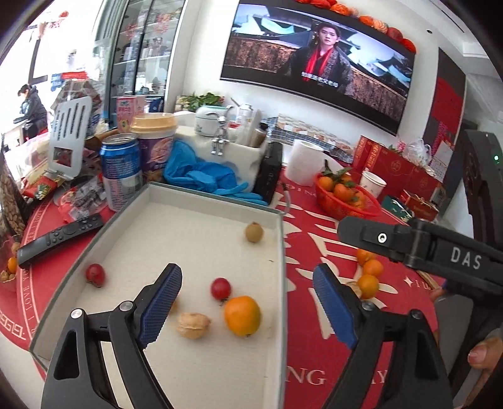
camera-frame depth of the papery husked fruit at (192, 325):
13 cm
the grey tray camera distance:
21 cm
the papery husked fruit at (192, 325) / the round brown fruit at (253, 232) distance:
15 cm
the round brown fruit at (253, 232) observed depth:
25 cm
